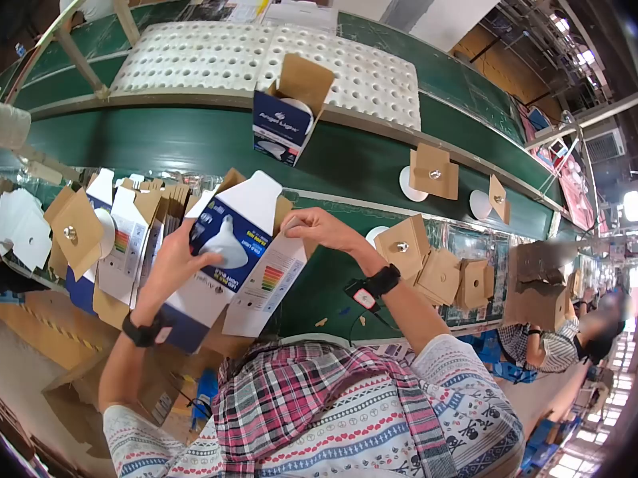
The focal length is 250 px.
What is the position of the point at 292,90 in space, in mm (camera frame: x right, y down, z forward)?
(-57, -340, 485)

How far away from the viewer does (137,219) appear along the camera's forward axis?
1.412ft

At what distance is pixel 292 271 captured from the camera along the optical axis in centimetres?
47.4

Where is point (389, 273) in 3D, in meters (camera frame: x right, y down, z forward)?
(0.114, 0.057, 0.387)

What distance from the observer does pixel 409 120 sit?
709 millimetres

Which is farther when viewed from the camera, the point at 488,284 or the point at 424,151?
the point at 488,284

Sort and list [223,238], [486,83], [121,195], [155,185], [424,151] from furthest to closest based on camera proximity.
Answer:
1. [486,83]
2. [424,151]
3. [155,185]
4. [121,195]
5. [223,238]

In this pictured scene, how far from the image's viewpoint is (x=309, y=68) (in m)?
0.422

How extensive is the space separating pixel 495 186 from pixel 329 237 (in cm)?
71.3

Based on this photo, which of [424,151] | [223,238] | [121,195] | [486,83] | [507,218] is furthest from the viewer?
[486,83]

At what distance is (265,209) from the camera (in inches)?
15.13

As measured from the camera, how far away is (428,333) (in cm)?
35.5

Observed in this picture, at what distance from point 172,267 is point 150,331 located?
104mm

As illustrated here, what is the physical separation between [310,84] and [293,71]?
0.049m

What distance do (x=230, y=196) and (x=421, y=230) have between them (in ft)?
1.614

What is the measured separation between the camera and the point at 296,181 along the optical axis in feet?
2.137

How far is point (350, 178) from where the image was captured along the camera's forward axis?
0.686m

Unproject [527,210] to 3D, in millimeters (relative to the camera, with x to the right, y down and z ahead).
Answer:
(1051, -129, 894)

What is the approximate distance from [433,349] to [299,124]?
0.451 m

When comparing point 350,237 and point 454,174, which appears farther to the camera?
point 454,174

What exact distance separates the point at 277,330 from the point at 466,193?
81.2cm

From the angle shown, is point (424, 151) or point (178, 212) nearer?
point (178, 212)

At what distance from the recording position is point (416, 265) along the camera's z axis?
61.8 centimetres
